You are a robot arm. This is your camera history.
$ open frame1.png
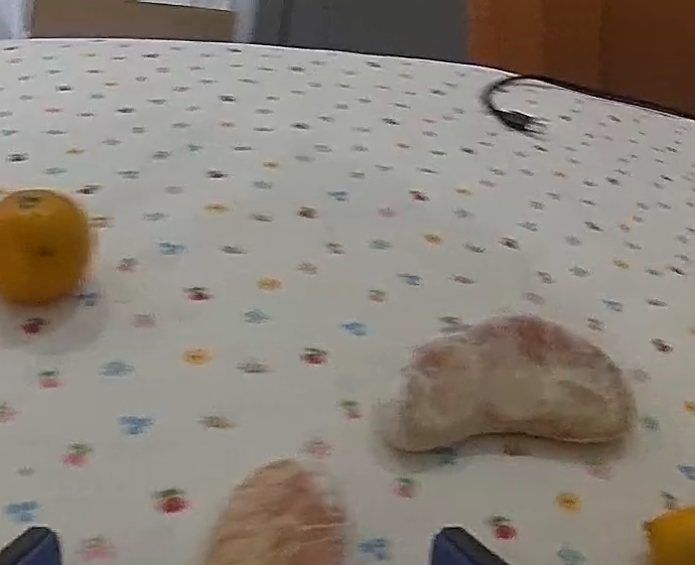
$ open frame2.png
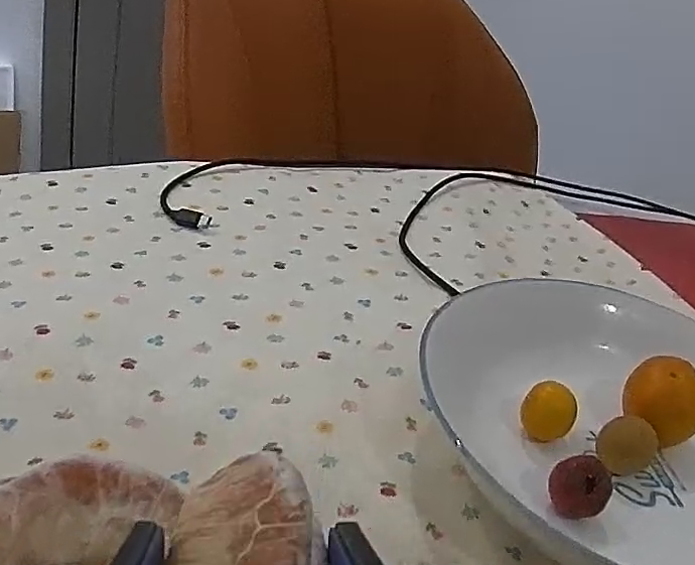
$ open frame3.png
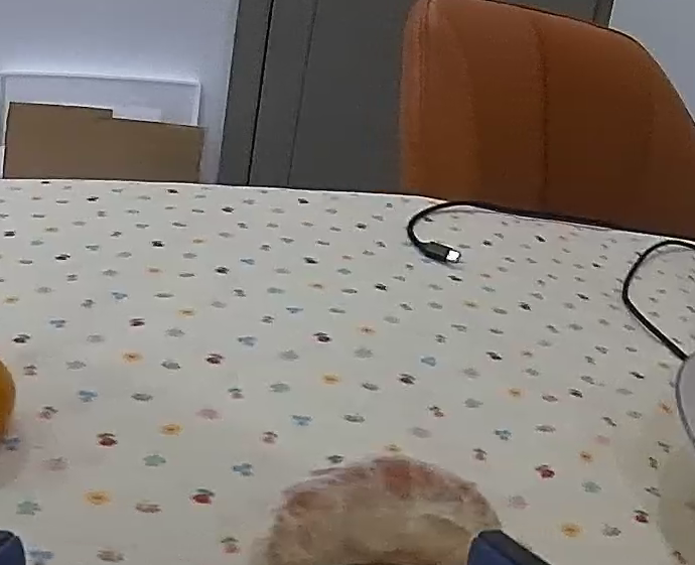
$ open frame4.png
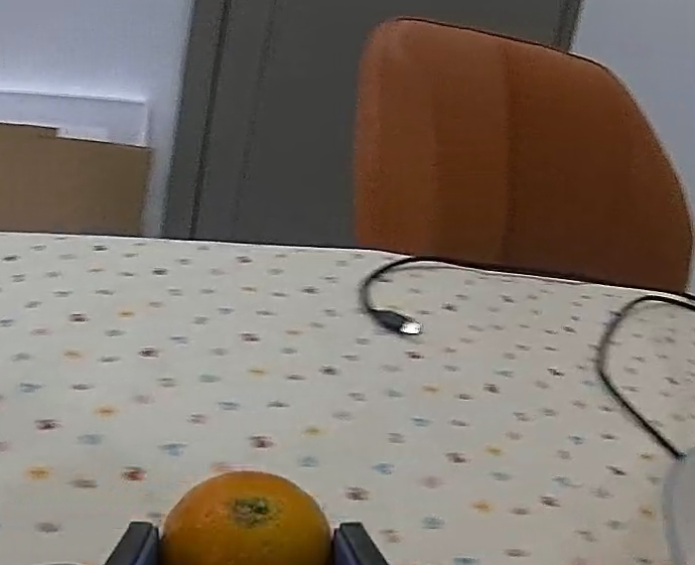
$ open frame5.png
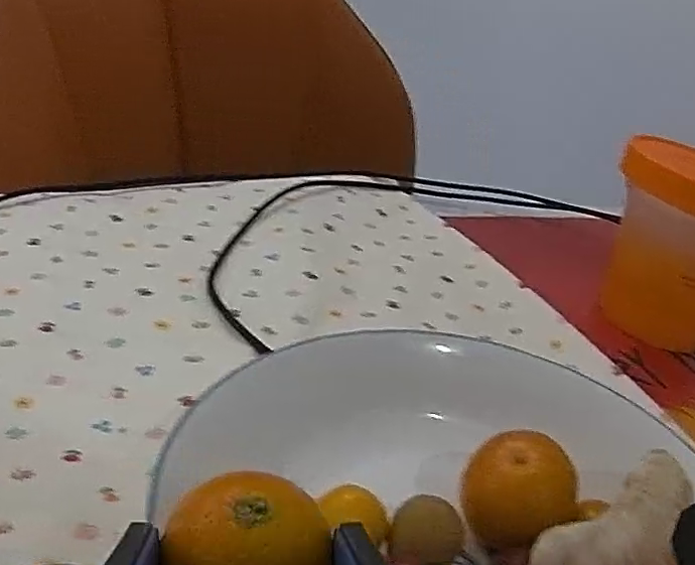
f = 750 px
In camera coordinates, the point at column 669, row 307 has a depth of 41.8cm.
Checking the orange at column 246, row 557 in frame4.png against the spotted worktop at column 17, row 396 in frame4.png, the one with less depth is the orange.
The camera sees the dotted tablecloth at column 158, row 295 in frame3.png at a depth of 37.5cm.
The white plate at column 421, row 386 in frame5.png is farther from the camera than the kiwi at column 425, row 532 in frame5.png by 6.7cm.
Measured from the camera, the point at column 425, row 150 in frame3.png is 60.3cm away.
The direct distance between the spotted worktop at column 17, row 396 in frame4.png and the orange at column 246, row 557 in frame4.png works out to 21.3cm.
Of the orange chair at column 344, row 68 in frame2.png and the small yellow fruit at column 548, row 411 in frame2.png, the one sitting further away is the orange chair.
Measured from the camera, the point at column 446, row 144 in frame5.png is 135.4cm away.
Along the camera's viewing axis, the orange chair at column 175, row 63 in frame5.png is 64.4cm out.
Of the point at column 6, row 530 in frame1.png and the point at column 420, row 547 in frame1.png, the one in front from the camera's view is the point at column 6, row 530 in frame1.png.
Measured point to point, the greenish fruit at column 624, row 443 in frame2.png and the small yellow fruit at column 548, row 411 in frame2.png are 3.6cm apart.
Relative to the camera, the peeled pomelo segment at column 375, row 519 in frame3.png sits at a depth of 24.3cm.
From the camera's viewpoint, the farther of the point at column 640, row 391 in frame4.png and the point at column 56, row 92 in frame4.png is the point at column 56, row 92 in frame4.png.
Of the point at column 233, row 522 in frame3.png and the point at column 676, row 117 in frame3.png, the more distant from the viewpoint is the point at column 676, row 117 in frame3.png.
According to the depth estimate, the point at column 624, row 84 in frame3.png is 78.9cm from the camera.
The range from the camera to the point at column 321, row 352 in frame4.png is 38.8cm.
